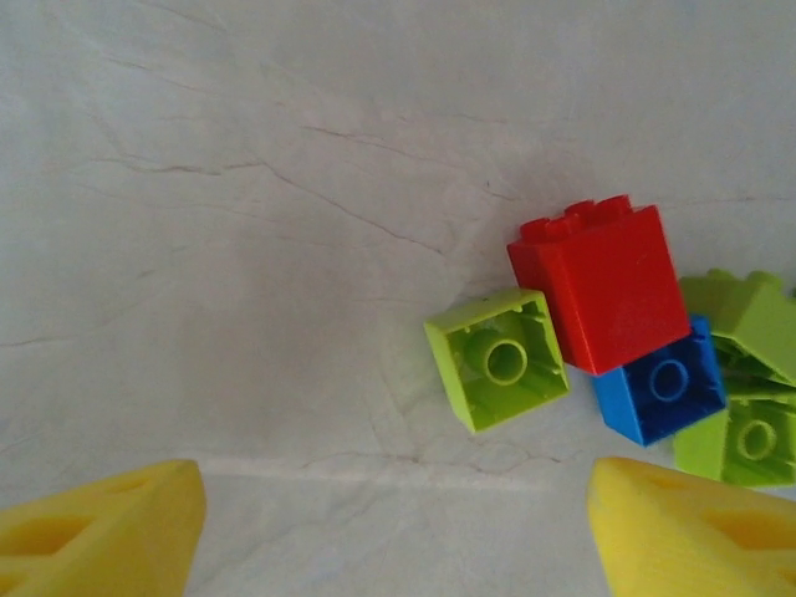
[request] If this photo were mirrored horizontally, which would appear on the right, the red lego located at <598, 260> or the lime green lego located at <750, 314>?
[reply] the red lego
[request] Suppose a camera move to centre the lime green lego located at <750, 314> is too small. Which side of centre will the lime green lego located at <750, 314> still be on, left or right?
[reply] right
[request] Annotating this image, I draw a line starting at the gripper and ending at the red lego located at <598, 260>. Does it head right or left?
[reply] right
